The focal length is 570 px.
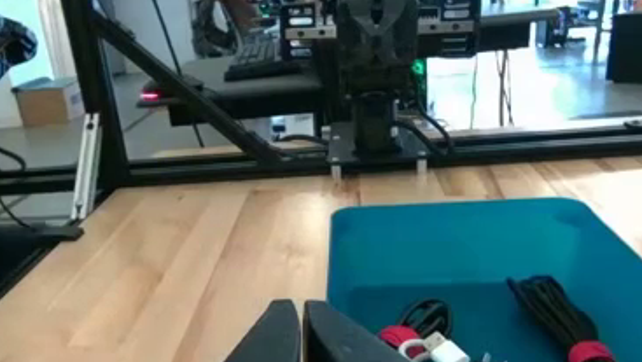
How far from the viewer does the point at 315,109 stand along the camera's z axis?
102.3 centimetres

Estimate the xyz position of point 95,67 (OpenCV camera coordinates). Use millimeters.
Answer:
(-297, -149, 727)

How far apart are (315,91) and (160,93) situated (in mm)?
277

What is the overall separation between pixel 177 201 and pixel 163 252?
0.14 m

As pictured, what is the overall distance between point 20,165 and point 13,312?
0.42 m

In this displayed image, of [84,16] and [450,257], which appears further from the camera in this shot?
[84,16]

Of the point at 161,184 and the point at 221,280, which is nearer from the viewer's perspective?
the point at 221,280

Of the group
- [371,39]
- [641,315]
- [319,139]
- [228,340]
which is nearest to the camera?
[641,315]

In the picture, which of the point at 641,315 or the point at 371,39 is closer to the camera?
the point at 641,315

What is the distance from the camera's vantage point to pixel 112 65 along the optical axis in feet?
2.68

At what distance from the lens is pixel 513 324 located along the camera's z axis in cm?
40.6

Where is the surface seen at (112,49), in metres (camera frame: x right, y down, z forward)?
(-0.297, -0.186, 0.792)

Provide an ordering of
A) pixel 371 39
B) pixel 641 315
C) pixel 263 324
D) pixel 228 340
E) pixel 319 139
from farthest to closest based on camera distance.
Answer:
pixel 319 139
pixel 371 39
pixel 228 340
pixel 641 315
pixel 263 324

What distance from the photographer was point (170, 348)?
1.321 feet

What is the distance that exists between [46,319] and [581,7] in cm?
478.0

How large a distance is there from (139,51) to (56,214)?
23.9 cm

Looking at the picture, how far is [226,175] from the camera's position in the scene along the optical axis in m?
0.76

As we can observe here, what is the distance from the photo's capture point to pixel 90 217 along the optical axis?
0.66m

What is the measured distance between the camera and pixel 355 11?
1.726 ft

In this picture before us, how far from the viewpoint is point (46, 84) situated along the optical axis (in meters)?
4.41

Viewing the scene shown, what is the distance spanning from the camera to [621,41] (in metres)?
4.03

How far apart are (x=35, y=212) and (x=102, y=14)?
0.28 metres

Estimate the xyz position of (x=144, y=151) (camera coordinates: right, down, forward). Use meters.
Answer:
(-0.292, -0.049, 0.912)
